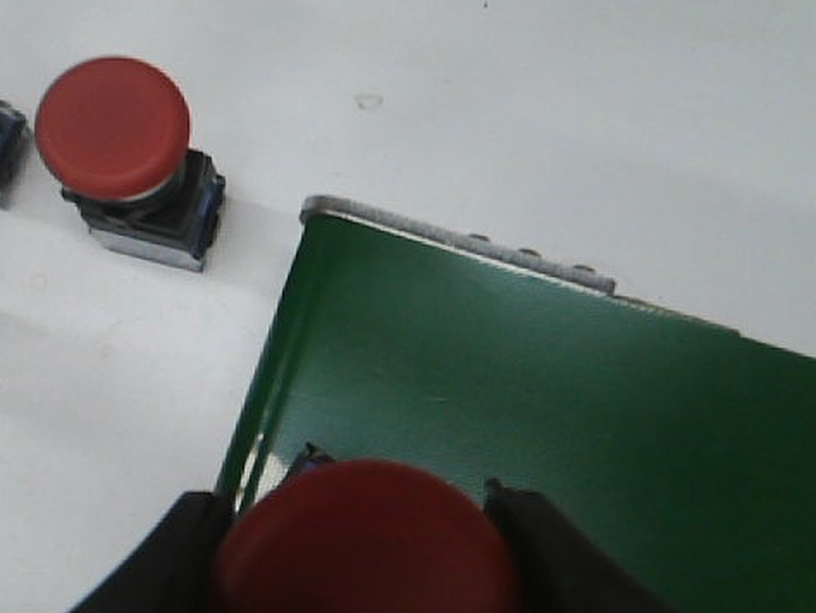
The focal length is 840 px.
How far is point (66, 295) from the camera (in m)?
0.278
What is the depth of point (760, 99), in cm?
29.8
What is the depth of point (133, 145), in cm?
20.9
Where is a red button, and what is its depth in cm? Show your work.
Position in the image: (114, 116)
Endpoints: (60, 181), (165, 76)
Apparent size = √((165 − 60)² + (181 − 76)²) = 148 px
True size ≈ 3.7 cm
Distance from the camera = focal length × true size ÷ apparent size = 840 × 3.7 ÷ 148 = 21.0 cm
